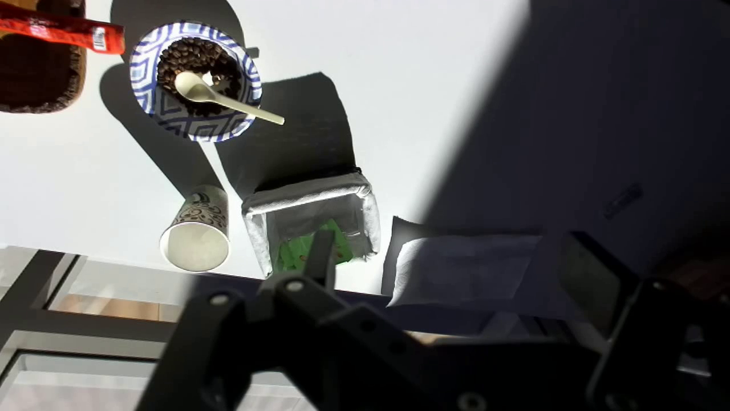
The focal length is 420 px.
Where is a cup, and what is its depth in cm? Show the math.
Position in the image: (194, 240)
Edge pixels: (180, 268), (226, 196)
Apparent size = √((226 − 180)² + (268 − 196)²) = 85 px
Physical size ≈ 11.7 cm
Depth = focal length × physical size ÷ apparent size = 420 × 11.7 ÷ 85 = 57.8 cm
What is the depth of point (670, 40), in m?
0.594
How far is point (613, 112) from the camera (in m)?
0.653
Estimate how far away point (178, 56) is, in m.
0.500
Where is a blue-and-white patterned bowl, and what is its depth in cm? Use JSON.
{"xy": [217, 127], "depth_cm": 54.7}
